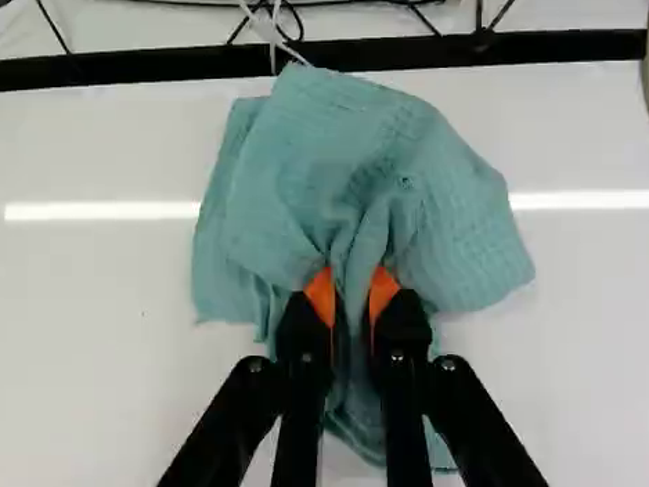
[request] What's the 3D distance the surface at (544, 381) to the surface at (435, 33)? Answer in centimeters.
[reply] 25.6
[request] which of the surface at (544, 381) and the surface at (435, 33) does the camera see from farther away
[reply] surface at (435, 33)
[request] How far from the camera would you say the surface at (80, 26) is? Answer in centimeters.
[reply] 26.8
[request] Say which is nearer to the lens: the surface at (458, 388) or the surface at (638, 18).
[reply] surface at (458, 388)
